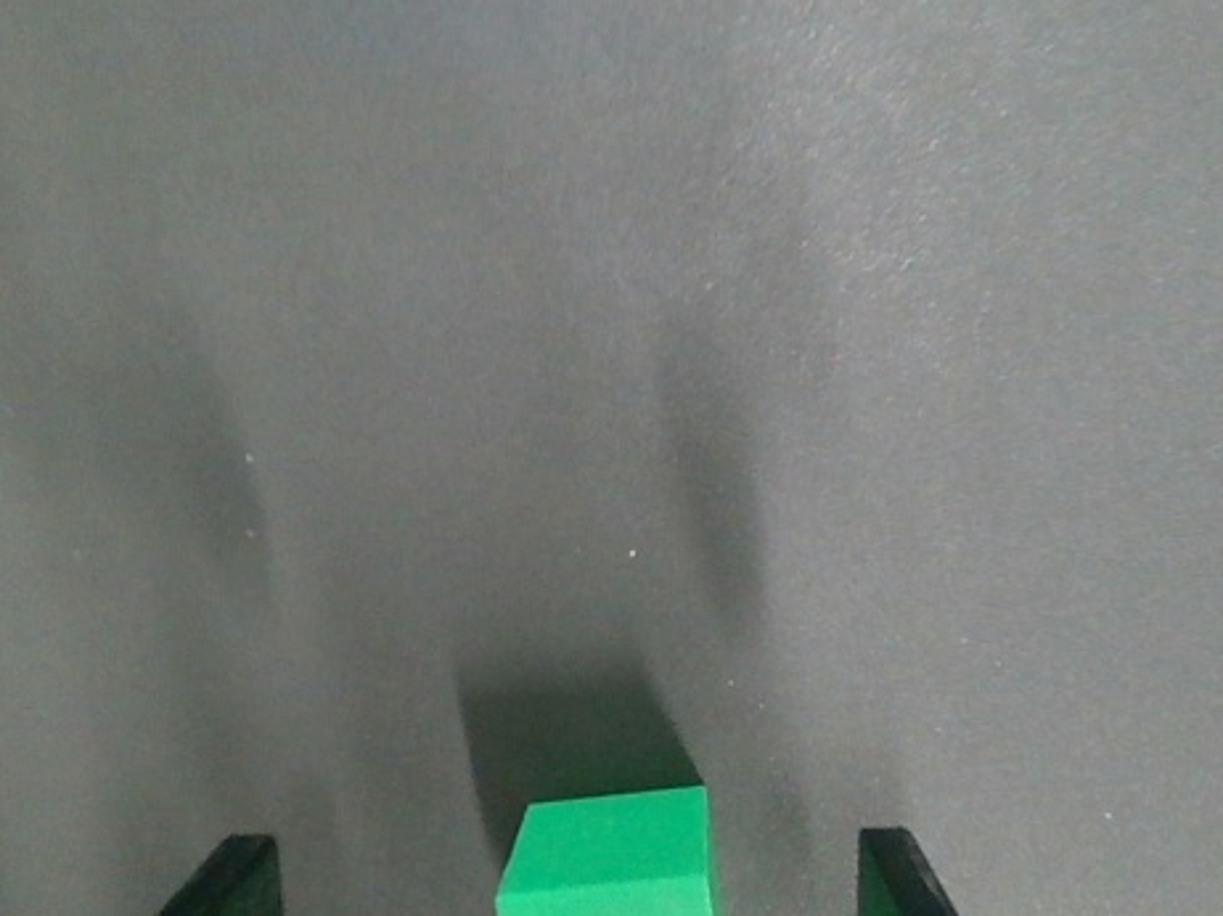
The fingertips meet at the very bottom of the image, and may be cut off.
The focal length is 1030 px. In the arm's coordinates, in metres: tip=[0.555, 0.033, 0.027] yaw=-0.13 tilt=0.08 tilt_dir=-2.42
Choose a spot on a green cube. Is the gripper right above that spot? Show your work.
Green cube: at (610, 888)
Going straight down, the gripper lands at: (573, 902)
Gap right in the picture ≈ 0.005 m
Gap up in the picture ≈ 0.005 m
Picture right, in the arm's axes = (cos(yaw), sin(yaw)) = (cos(-0.13), sin(-0.13)) = (0.992, -0.130)
Picture up, in the arm's axes = (-sin(yaw), cos(yaw)) = (0.130, 0.992)
Move = gap right × picture right + gap up × picture up = 0.005 × (0.992, -0.130) + 0.005 × (0.130, 0.992) = (0.006, 0.004) m
New position = tip + move = (0.555, 0.033) + (0.006, 0.004) = (0.561, 0.037) m
Distance to move = √(0.006² + 0.004²) = 0.007 m
Lined up (within 0.02 m)? 0.007 < 0.02, so yes
